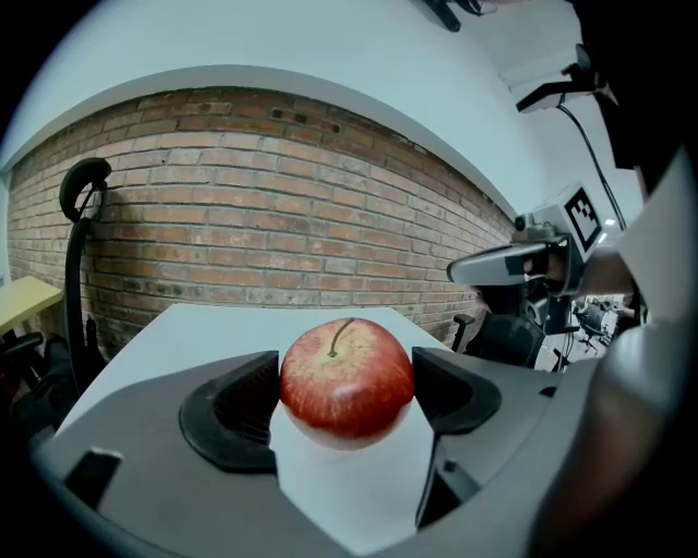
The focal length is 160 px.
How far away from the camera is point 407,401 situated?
63mm

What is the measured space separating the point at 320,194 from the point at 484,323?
4.081 ft

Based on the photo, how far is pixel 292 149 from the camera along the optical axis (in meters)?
0.398

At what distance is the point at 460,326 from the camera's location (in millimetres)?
803

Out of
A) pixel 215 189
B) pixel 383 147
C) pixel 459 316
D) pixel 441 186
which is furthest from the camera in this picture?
pixel 459 316

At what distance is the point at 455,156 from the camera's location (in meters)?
0.498

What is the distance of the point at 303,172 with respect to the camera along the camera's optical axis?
43.0 centimetres

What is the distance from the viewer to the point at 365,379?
59 millimetres

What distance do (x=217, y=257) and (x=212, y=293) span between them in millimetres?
111

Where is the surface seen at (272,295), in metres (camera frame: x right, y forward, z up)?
(-0.242, 0.483, -0.059)

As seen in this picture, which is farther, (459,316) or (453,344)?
(453,344)

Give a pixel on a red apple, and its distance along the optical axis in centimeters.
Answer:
[348,365], 6.2 centimeters

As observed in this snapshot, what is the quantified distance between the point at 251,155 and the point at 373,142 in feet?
1.306

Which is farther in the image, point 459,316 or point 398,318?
point 459,316

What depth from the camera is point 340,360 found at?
0.207 ft

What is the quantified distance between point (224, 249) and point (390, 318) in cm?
57.8

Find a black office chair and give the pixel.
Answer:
[80, 206]

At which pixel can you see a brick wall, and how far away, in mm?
[273, 218], 432 mm

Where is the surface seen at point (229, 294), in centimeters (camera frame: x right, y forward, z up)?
(-36.1, 43.0, -5.4)

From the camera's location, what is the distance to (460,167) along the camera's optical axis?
0.563 metres
